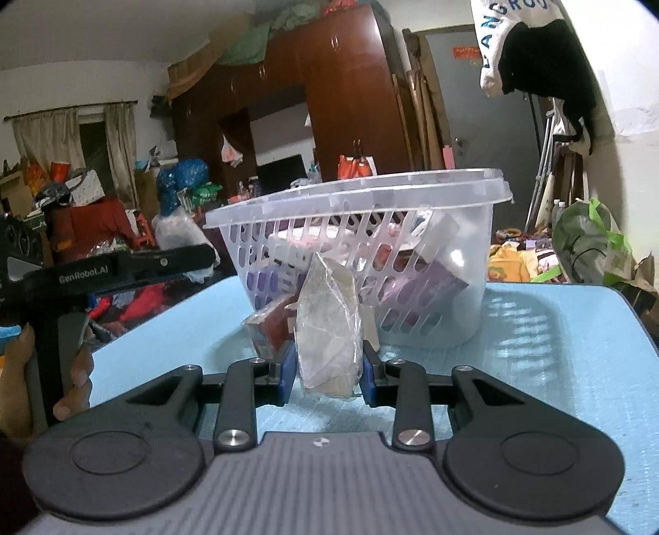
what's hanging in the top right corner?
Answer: a black and white garment
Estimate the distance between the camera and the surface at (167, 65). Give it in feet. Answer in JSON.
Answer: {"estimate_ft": 10.3}
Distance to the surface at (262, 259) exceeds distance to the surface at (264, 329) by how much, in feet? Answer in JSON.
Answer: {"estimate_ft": 0.2}
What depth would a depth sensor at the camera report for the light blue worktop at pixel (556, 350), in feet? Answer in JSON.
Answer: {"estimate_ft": 0.6}
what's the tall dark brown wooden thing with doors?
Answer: It's a wardrobe with stuff piled on top.
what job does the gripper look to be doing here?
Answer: picking up or placing a small packet
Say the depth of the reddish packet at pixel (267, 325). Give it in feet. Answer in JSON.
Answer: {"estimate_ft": 0.8}
